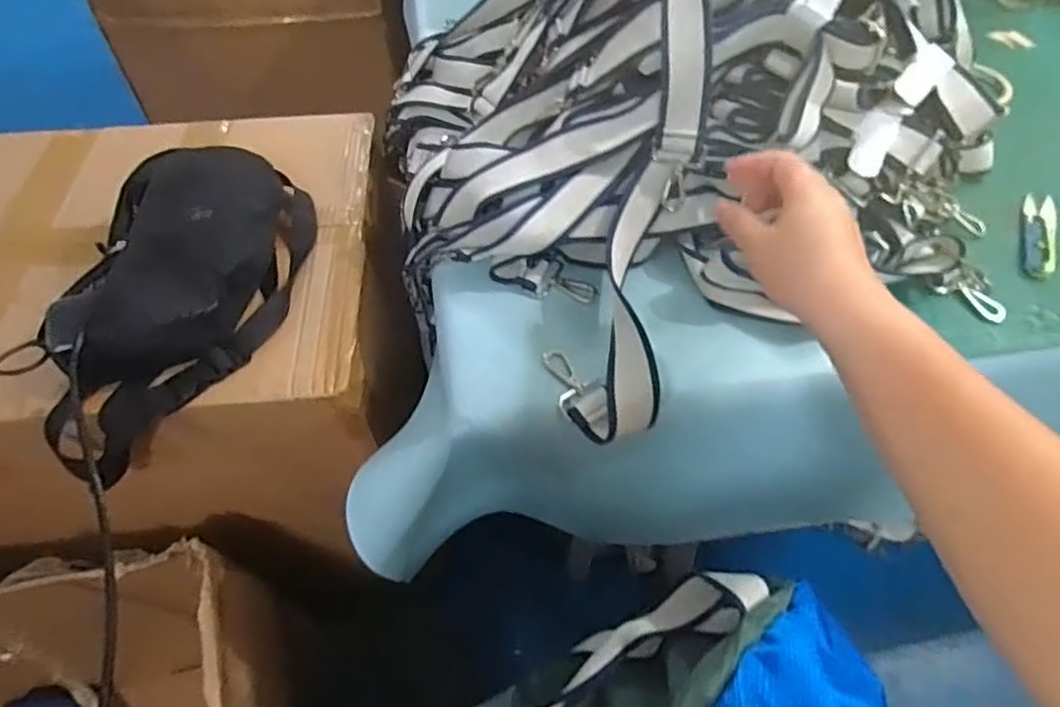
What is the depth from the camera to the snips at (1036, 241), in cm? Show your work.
Edges: (1034, 194), (1033, 279)
Physical span across the line of sight ≈ 7.8 cm
Apparent span = √((1034 − 1033)² + (279 − 194)²) = 85 px
Focal length ≈ 630 px
Depth = focal length × physical span / apparent span = 630 × 7.8 / 85 = 57.8 cm
